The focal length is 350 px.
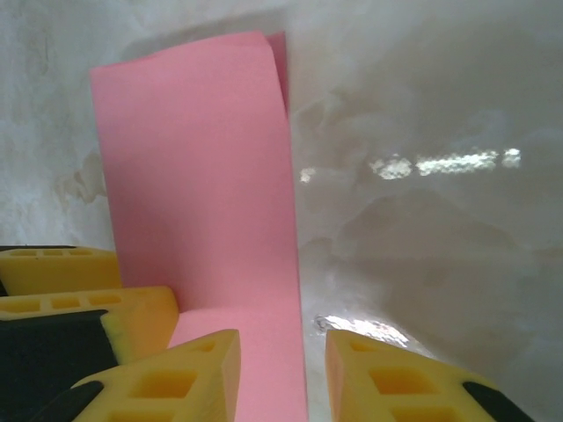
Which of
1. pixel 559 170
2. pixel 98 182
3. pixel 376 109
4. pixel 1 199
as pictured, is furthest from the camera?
pixel 1 199

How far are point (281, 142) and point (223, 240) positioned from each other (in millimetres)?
47

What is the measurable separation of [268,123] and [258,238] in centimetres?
4.1

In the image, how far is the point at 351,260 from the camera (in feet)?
0.344

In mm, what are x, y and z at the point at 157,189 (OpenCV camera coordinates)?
(-52, -11, 145)

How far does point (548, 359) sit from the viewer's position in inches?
3.08

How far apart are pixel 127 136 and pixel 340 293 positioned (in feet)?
0.357

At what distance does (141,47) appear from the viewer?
148mm

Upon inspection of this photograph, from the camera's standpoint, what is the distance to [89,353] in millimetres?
98

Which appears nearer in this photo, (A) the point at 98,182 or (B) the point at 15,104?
(A) the point at 98,182

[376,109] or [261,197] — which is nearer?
[376,109]

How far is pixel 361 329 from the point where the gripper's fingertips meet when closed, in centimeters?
2.8

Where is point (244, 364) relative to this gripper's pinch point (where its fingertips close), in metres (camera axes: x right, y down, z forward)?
(-0.016, 0.027, 0.051)

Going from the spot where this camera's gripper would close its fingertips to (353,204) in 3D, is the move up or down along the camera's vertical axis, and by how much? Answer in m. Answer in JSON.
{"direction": "up", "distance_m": 0.038}

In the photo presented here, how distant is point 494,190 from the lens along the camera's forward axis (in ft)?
0.258

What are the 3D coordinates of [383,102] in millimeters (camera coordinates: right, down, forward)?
(27, -30, 91)

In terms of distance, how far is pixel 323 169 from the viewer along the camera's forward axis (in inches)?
4.14

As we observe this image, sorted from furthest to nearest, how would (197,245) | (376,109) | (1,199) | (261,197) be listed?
1. (1,199)
2. (197,245)
3. (261,197)
4. (376,109)

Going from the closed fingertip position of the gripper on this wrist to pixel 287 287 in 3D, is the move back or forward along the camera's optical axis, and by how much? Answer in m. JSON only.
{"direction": "forward", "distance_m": 0.029}

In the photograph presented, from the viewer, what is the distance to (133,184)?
0.150 m

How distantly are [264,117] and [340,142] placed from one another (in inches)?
1.16

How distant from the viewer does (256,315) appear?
5.29 inches

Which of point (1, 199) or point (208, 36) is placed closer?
point (208, 36)

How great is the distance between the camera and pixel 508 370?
3.29 inches

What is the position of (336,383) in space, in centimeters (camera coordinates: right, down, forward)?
(1.2, 3.8, 7.8)

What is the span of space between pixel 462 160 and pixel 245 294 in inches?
3.53
